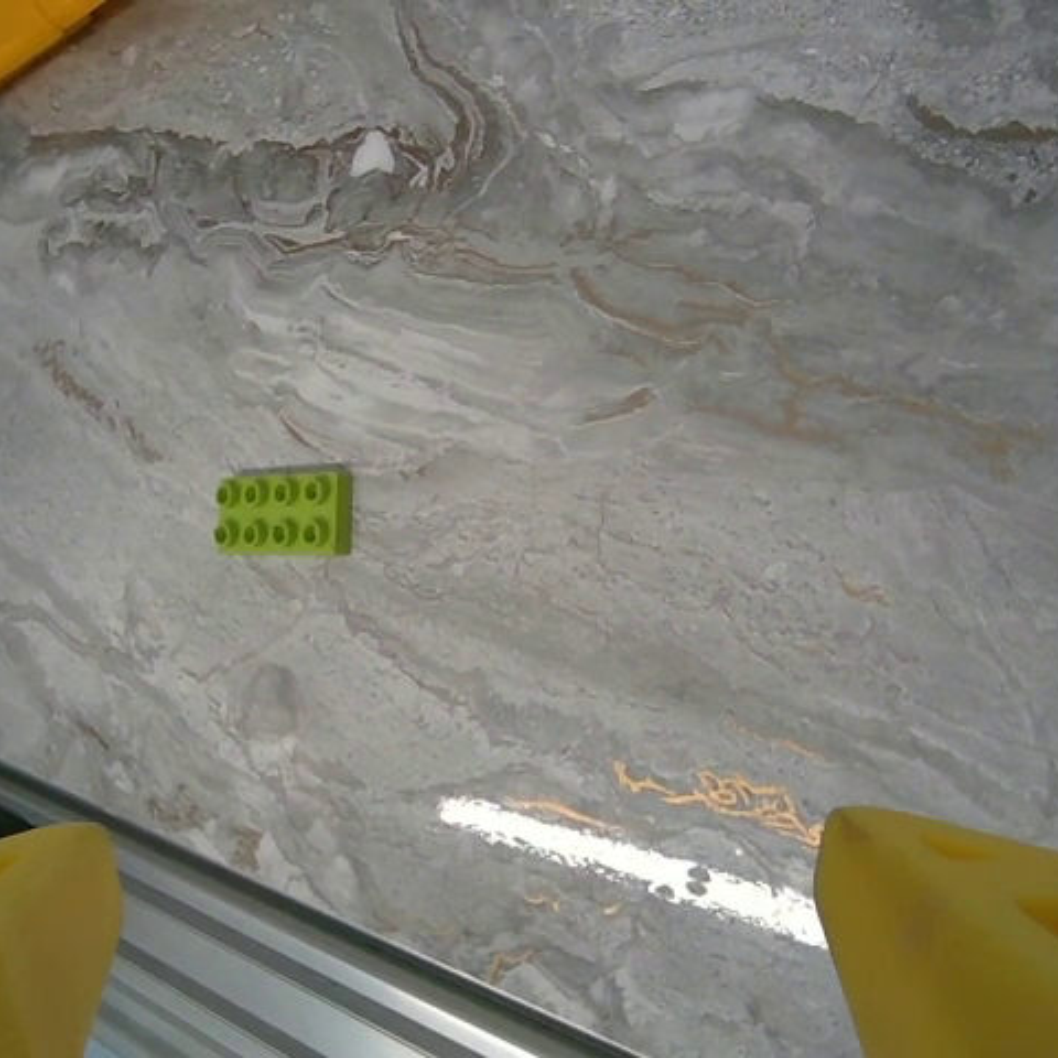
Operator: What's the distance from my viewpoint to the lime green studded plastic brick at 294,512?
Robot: 333 millimetres or so.
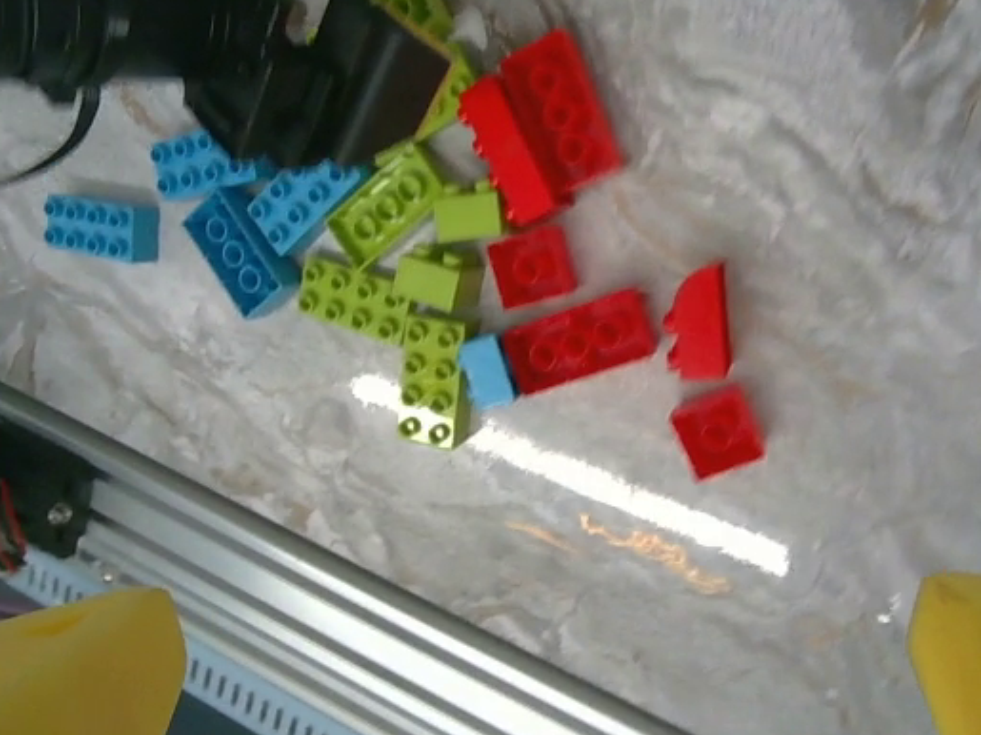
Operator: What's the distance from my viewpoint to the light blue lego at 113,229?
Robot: 414 millimetres or so.
